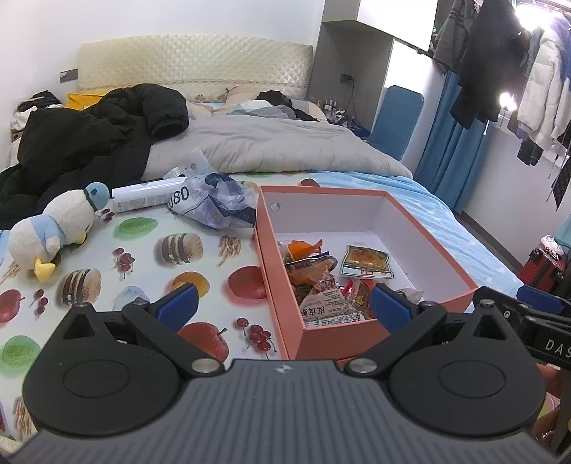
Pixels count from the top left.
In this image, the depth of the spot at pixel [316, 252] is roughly 43.6 cm.
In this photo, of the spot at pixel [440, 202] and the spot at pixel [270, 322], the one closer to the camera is the spot at pixel [270, 322].
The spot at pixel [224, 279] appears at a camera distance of 45.3 cm.
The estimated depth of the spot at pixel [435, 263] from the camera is 42.9 cm.
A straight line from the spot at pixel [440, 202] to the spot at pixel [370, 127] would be 118.4 cm long.
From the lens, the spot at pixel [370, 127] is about 188.2 cm away.
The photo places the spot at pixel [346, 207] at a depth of 58.5 cm.
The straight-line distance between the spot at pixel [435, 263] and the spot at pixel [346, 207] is 23.5 cm.
